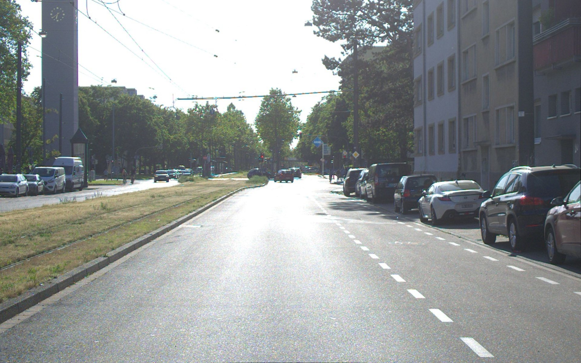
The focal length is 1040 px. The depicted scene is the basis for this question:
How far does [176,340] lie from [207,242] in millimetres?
13907

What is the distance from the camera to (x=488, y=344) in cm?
990

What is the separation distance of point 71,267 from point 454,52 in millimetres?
40967

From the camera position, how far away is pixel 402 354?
30.4 feet

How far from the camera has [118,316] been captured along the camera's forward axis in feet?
38.1

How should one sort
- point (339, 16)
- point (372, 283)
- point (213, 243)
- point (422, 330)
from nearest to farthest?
1. point (422, 330)
2. point (372, 283)
3. point (213, 243)
4. point (339, 16)

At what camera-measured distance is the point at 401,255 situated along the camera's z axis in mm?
20904

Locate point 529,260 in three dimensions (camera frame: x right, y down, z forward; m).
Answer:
(4.58, 1.57, 19.75)

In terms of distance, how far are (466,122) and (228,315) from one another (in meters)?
40.6

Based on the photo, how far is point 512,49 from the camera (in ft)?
134

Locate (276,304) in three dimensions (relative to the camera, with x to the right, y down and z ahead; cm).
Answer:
(-15, 155, 1276)

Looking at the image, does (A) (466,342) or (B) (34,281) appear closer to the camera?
(A) (466,342)

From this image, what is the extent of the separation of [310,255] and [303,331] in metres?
9.90

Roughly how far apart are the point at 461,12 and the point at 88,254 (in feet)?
125

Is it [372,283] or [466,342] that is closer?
[466,342]

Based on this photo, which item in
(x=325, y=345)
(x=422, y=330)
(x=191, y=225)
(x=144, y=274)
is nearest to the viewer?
(x=325, y=345)

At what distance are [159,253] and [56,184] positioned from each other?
58852mm

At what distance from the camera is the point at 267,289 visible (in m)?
14.6

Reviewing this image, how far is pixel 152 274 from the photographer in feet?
53.8

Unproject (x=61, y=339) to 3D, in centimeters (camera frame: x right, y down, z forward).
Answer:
(-220, 155, 1002)

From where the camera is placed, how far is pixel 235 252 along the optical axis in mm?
20913

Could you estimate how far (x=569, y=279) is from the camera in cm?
1657

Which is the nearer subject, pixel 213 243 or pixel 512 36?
pixel 213 243
